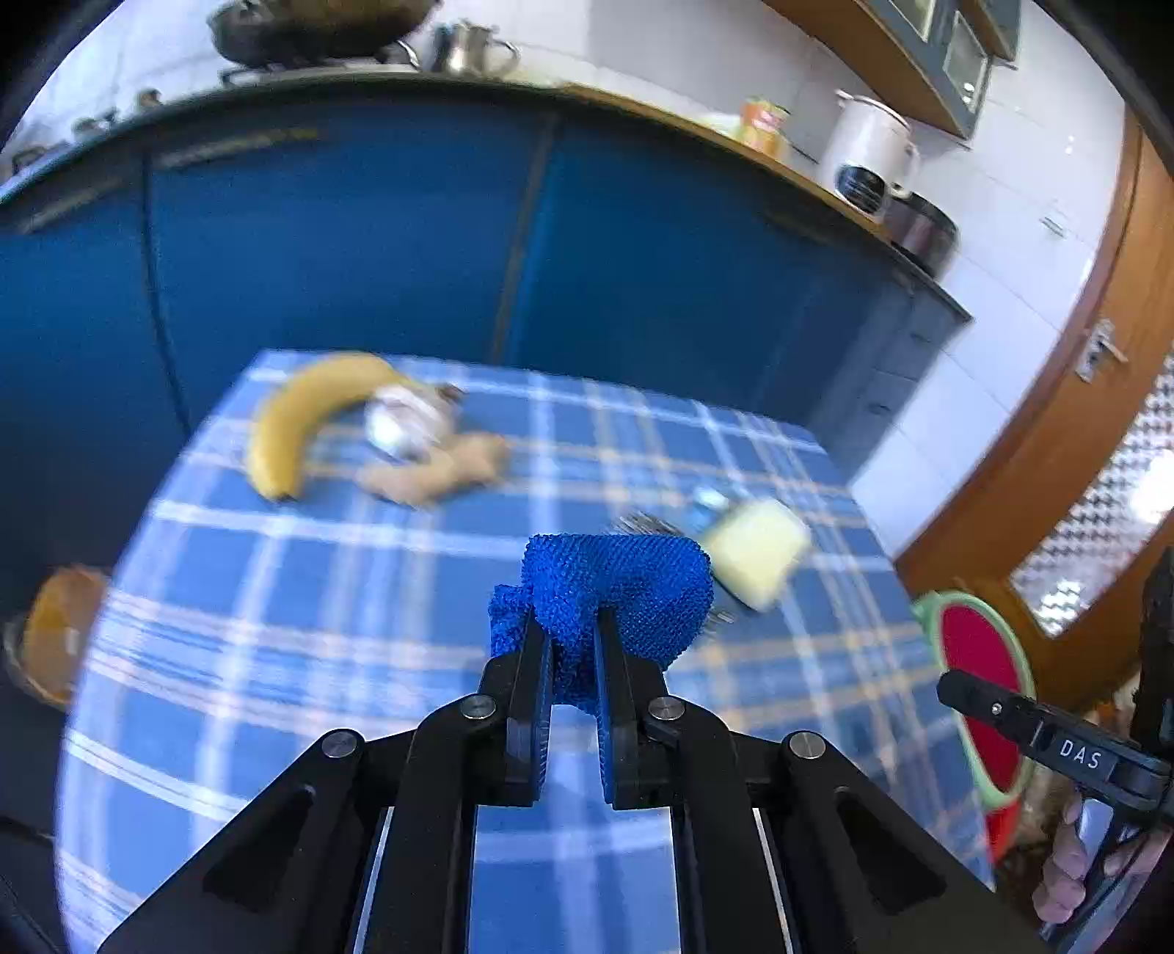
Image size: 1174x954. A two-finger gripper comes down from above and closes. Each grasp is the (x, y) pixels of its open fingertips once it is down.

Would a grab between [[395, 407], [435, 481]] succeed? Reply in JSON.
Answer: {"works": false, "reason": "slips"}

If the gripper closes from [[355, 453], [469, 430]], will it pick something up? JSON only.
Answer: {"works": true}

